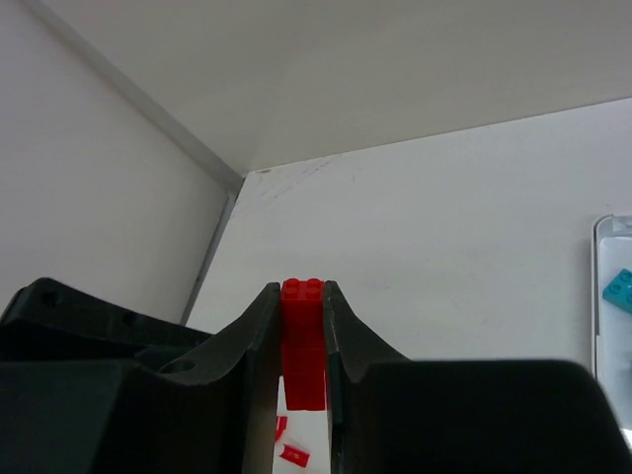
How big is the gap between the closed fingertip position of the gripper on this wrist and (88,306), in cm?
9.8

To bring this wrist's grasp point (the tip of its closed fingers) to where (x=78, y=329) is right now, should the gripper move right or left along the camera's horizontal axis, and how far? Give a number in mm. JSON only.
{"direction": "left", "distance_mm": 96}

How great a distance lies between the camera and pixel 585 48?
444 mm

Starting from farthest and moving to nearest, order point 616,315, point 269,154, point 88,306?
1. point 269,154
2. point 616,315
3. point 88,306

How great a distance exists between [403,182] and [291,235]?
21.5 centimetres

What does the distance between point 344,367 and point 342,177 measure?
2.125 feet

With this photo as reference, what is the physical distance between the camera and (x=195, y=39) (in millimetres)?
570

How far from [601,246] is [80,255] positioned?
76.1 centimetres

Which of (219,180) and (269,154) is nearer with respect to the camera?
(269,154)

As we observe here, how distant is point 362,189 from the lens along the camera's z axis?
0.66 metres

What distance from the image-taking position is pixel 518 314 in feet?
1.43

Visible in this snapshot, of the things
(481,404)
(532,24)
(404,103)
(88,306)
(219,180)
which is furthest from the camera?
(219,180)

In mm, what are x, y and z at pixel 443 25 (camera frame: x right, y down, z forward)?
(150, -256, 460)

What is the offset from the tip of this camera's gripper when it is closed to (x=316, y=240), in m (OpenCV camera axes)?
(0.003, -0.018, 0.512)

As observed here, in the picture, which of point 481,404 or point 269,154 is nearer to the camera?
point 481,404

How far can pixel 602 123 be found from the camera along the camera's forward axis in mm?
489

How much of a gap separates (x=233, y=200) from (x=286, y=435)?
2.017 feet

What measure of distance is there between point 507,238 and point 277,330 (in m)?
0.45

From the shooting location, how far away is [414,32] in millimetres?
477

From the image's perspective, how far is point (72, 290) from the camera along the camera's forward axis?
169 millimetres

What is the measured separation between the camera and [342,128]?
67.0cm

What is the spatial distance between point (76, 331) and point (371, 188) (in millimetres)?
540

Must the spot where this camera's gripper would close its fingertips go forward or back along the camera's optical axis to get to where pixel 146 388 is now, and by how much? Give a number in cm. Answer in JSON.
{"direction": "back", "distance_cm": 11.3}

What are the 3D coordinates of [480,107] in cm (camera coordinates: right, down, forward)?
(23.3, -19.0, 55.5)

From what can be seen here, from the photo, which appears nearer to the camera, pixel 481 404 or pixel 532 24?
pixel 481 404

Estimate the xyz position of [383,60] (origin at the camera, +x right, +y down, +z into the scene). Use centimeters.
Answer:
(8.9, -24.3, 52.6)

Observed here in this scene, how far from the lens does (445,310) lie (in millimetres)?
482
